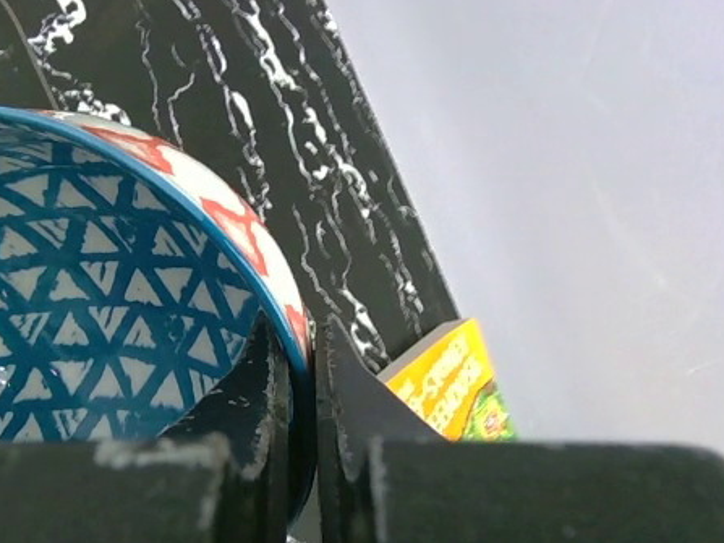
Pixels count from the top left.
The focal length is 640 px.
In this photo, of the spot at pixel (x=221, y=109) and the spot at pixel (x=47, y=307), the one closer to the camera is the spot at pixel (x=47, y=307).
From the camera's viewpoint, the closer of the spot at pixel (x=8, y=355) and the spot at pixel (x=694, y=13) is the spot at pixel (x=8, y=355).
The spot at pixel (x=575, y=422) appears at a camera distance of 59 cm.
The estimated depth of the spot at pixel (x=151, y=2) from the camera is 40 cm.
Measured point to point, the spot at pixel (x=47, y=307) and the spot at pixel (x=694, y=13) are 46 cm apart.
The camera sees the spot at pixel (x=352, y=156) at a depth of 51 cm.
